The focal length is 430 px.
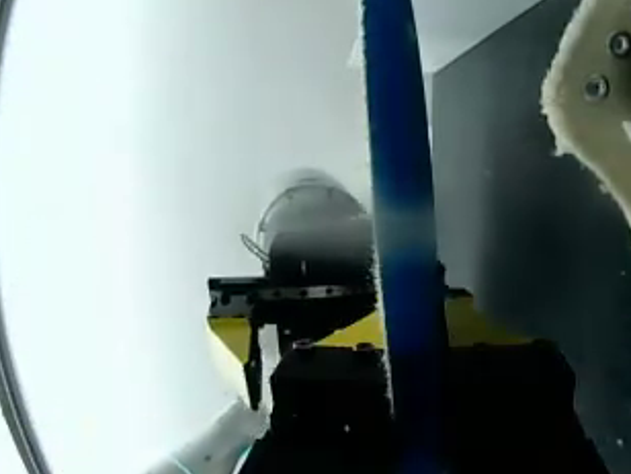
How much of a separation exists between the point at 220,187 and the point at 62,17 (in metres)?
1.021

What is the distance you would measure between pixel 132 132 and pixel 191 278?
1.922 ft

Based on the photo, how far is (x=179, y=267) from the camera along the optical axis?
1.623 m

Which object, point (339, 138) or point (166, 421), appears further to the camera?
point (166, 421)

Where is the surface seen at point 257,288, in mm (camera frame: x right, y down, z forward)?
(-36, 31, 258)

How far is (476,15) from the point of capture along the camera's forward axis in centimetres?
34.6

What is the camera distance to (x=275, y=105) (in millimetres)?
1505

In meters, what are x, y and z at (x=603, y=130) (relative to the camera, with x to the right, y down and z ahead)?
(0.095, -0.033, 0.118)

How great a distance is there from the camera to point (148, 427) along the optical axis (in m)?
1.721

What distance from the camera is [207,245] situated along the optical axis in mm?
1608

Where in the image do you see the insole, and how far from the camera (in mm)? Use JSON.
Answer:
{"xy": [388, 134], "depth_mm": 75}

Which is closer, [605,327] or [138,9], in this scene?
[605,327]

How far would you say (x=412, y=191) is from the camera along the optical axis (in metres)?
0.076

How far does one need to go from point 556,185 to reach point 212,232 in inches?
56.34

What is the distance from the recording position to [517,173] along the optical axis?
0.356m

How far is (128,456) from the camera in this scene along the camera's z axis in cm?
174.5

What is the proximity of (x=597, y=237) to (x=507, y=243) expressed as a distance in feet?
0.480

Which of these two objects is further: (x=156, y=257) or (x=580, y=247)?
(x=156, y=257)
